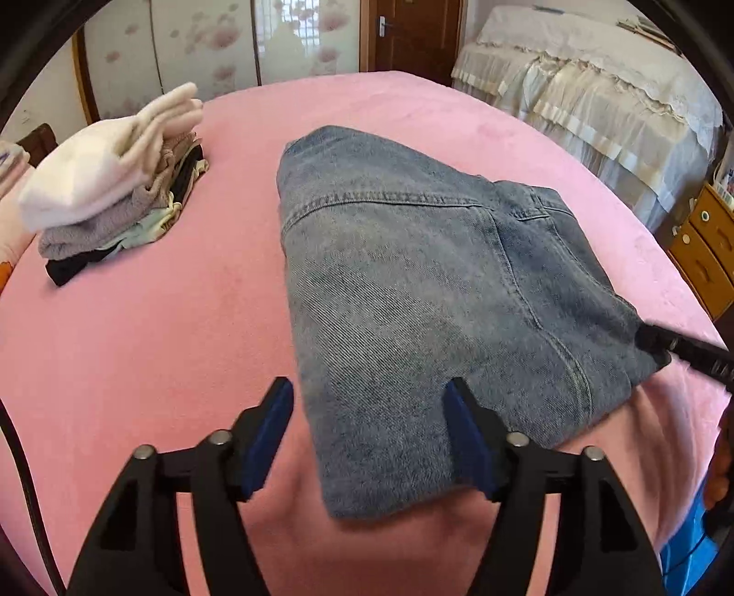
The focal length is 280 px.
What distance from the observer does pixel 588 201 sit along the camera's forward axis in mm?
343

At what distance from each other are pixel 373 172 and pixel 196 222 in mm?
226

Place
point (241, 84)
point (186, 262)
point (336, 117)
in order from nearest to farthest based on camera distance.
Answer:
point (186, 262) → point (336, 117) → point (241, 84)

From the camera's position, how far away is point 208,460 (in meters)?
0.06

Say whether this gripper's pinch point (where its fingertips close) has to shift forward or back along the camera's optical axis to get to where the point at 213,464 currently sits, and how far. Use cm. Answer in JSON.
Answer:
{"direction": "back", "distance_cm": 7.1}

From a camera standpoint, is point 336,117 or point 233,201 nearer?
point 233,201

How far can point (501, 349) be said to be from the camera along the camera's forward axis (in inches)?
5.67

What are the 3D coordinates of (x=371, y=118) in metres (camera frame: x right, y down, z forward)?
(0.013, -0.418, 0.509)

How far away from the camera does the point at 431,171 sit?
9.08 inches

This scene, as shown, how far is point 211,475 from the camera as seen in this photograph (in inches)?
2.19

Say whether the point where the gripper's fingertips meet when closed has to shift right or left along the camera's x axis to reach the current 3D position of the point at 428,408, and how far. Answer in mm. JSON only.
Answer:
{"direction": "right", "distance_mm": 29}

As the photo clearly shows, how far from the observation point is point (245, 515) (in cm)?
12.9

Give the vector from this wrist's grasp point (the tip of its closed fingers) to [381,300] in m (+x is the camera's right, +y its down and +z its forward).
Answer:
(0.009, -0.040, 0.022)

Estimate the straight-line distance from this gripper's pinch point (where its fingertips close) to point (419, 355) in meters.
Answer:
0.03

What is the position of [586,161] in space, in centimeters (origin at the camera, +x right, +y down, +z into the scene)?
(86.3, -58.5, 73.2)

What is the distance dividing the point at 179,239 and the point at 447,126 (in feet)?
1.77

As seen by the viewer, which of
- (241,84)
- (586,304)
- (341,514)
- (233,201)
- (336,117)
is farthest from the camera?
(241,84)

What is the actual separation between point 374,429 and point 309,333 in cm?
6.1

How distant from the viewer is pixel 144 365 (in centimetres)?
18.1

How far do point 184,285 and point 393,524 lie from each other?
26.1 cm

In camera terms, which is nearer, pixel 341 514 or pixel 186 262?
pixel 341 514

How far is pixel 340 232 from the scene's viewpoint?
0.17m

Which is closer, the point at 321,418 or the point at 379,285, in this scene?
the point at 321,418

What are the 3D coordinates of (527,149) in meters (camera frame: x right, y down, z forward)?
(0.327, -0.327, 0.434)

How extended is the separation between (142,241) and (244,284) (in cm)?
19.8

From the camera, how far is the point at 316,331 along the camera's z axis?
14.6 centimetres

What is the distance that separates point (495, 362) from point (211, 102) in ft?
4.86
